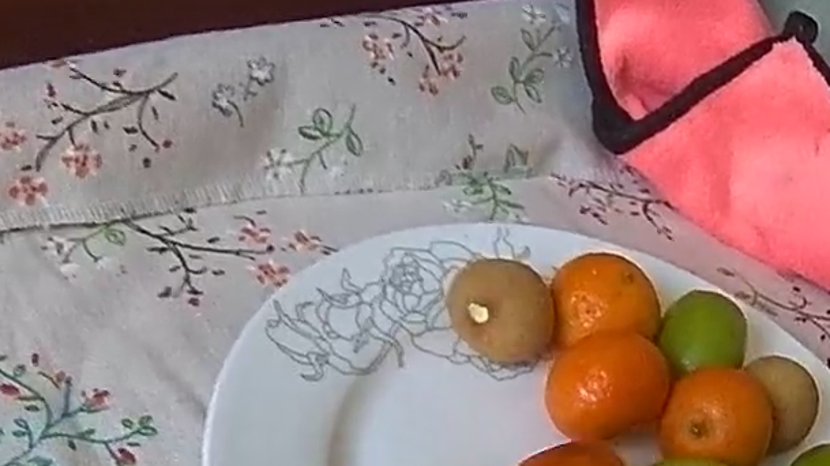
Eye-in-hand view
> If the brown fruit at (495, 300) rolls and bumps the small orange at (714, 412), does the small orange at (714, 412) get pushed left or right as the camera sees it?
right
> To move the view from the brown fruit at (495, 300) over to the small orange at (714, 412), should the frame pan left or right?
right
